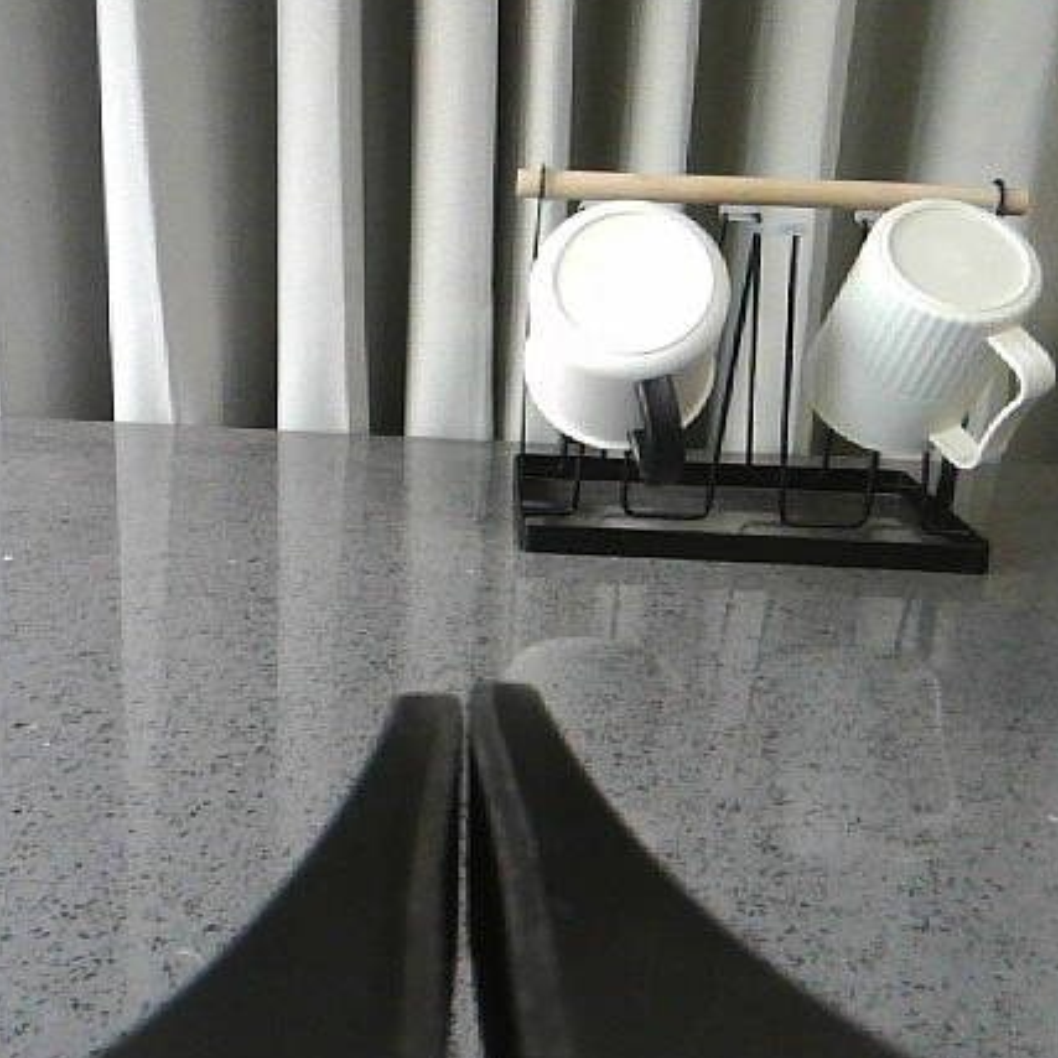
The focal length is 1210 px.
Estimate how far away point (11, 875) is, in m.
0.33
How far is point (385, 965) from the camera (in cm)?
7.0
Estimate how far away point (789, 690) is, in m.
0.45
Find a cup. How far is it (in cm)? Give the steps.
Position in the image: (940, 291)
Edges: (886, 452), (1005, 224)
Apparent size = √((1005 − 886)² + (452 − 224)²) = 257 px
True size ≈ 11.4 cm
Distance = focal length × true size ÷ apparent size = 1210 × 11.4 ÷ 257 = 53.7 cm
